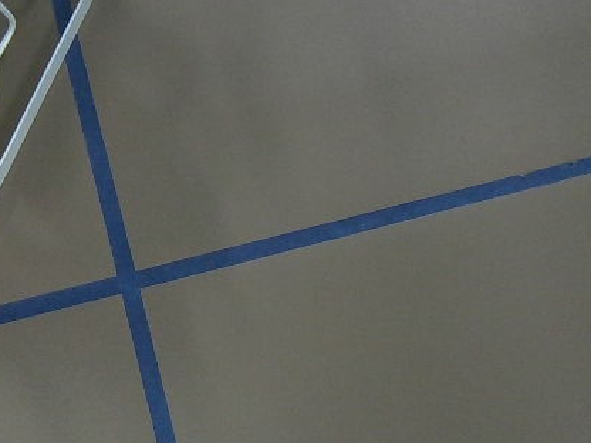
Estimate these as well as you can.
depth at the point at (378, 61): 0.39 meters.
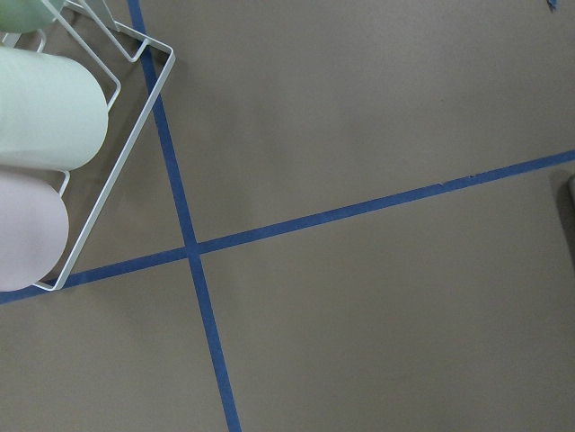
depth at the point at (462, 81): 0.40 meters.
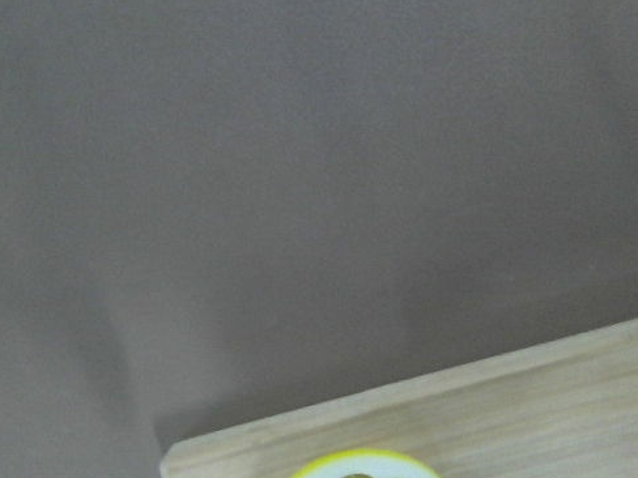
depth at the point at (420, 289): 0.19 meters.
